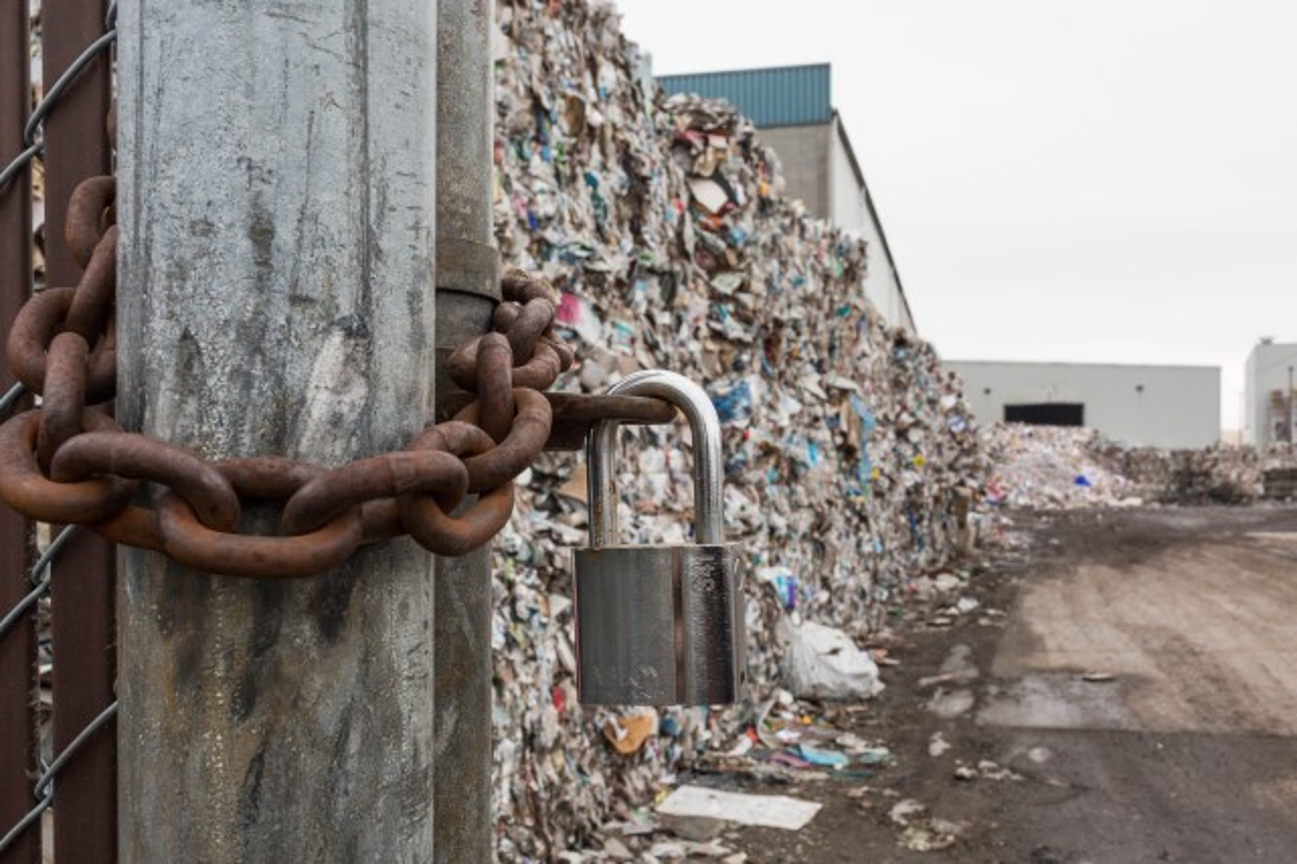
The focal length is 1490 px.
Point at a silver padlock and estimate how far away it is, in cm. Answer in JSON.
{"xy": [658, 585], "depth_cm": 46.1}
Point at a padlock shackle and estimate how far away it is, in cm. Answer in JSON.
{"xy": [703, 456], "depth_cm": 46.6}
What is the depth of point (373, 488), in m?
0.439
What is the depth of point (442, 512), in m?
0.441
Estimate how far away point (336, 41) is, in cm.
44.2
